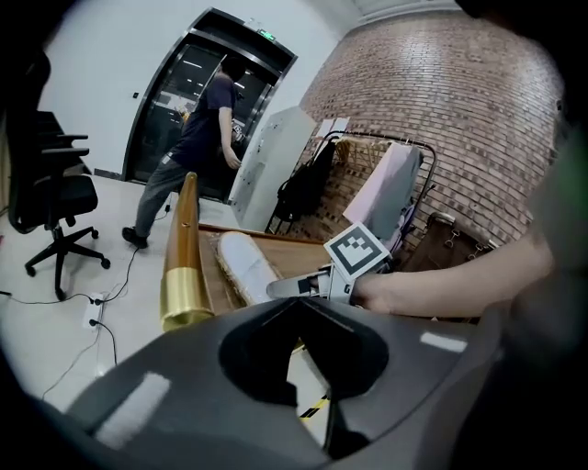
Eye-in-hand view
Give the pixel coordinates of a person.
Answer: (198, 138)
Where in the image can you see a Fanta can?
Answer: not in frame
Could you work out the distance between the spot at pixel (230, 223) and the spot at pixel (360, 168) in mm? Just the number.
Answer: 1698
